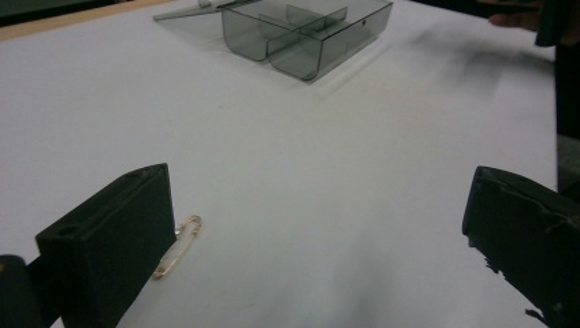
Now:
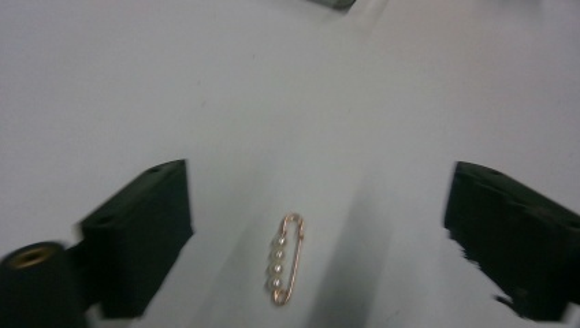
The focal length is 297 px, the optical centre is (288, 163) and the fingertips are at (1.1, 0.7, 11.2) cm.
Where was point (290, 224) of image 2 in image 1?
[188, 225]
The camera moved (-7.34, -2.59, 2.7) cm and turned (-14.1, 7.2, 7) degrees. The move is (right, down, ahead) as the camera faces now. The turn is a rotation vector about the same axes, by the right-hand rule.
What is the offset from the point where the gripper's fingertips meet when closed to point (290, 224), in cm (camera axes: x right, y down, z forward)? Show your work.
Same point in image 1: (188, 225)
Lens distortion: small
With the camera's turn undone = (188, 225) rotated by (14.1, -7.2, -7) degrees = (152, 167)
Disparity in x = 152 - 290 = -138 px
Pixels from centre = 152 - 288 = -136 px
Depth = (focal length · move right - pixels from centre · move ahead) / disparity = (297 · (-7.34) - (-136) · 2.7) / (-138) = (-2179.98 - (-367.2)) / (-138) = -1812.78 / (-138) = 13.1 cm
Right of the camera = (x - centre x) · depth / focal length = (290 - 288) · 13.1 / 297 = 0.1 cm
Down from the camera = (y - centre y) · depth / focal length = (224 - 163) · 13.1 / 297 = 2.7 cm
Offset = (right, down, depth) - fingertips = (0.1, 2.7, 13.1) - (1.1, 0.7, 11.2) = (-1.0, 2.0, 1.9) cm
Between the fingers? no
